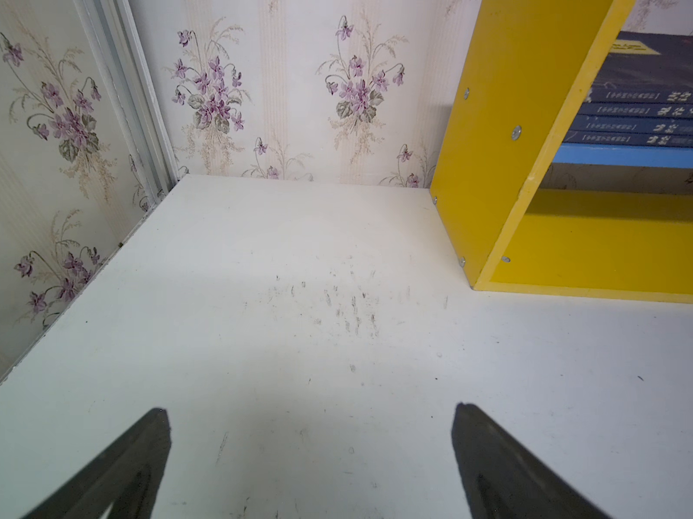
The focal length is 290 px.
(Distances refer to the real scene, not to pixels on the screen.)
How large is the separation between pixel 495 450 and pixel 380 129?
17.75 inches

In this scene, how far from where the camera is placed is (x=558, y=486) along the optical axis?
67mm

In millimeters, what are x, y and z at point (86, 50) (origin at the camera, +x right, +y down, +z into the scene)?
(-325, -245, 325)

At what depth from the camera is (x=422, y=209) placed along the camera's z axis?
43.0 cm

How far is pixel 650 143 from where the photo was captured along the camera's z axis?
0.232 metres

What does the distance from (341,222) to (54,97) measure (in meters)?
0.359

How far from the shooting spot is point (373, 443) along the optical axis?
0.205m

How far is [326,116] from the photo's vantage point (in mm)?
452

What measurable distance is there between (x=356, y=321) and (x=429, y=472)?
119mm

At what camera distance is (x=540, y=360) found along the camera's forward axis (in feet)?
0.878

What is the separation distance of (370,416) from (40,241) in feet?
1.250

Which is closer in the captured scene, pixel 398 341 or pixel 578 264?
pixel 398 341

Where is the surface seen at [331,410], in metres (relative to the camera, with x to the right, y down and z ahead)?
(-0.012, 0.105, 0.218)

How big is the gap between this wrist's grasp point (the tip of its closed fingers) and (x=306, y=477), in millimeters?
124

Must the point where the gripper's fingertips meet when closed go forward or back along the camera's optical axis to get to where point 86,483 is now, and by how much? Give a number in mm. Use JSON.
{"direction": "back", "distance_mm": 36}

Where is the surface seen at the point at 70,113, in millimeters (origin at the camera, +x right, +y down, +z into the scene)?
(-330, -163, 310)

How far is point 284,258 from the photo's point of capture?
0.334 meters

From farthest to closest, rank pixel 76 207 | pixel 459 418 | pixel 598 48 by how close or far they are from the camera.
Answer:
pixel 76 207, pixel 598 48, pixel 459 418

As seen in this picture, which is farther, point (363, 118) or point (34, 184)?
point (363, 118)

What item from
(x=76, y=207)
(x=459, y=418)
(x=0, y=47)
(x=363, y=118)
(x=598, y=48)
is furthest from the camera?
(x=363, y=118)

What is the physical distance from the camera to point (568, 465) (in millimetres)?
211

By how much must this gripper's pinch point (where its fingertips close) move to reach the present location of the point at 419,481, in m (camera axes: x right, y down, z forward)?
(0.057, 0.083, 0.100)

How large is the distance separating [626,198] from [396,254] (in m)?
0.365

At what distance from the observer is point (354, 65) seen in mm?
421

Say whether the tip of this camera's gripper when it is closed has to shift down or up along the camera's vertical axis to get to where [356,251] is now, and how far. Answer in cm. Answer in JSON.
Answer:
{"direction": "up", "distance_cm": 5.9}

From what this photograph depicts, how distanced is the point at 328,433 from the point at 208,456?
0.082 meters

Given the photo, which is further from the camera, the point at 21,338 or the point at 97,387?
the point at 21,338
